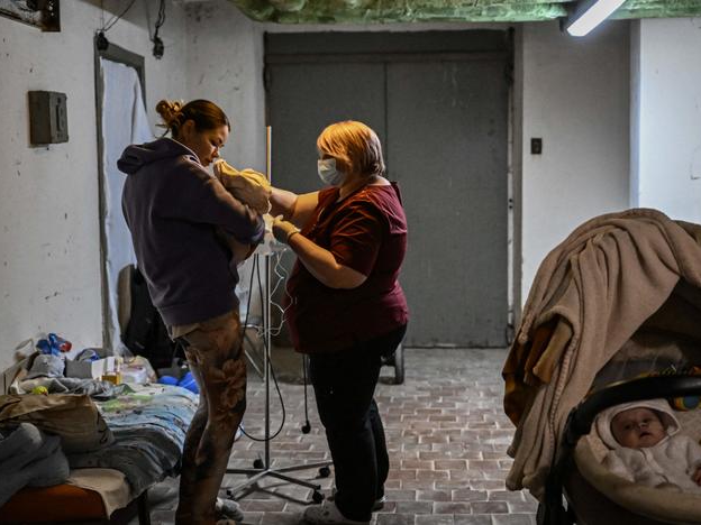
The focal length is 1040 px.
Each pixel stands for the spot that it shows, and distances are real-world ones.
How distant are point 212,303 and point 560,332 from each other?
1135mm

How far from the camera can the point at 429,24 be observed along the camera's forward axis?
754 centimetres

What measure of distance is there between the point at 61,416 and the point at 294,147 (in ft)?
14.6

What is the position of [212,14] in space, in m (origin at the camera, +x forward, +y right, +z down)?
(7.37, -0.98, -1.77)

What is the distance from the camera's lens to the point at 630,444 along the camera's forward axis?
3.02m

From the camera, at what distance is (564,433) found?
9.64ft

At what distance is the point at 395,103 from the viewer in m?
7.64

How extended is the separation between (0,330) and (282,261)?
3548mm

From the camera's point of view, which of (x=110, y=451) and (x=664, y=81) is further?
(x=664, y=81)

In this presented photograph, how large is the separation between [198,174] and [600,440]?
150cm

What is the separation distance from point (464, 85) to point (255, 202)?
4419mm

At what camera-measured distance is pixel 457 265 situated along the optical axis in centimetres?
773

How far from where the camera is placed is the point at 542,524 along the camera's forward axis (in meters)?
3.01

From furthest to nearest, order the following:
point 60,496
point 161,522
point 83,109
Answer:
point 83,109 > point 161,522 > point 60,496

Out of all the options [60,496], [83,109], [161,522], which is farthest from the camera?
[83,109]

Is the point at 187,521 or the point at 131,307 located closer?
the point at 187,521

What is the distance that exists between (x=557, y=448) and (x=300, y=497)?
5.25 feet

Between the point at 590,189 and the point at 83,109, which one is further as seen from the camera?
the point at 590,189

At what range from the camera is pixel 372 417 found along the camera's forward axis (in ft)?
13.2

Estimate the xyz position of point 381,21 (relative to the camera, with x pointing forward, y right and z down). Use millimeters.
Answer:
(6554, 195, -1521)

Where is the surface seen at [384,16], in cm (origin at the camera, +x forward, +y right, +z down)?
(640, 21, -152)

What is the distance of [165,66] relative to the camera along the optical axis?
6.88 m

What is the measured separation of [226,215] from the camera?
3.37m
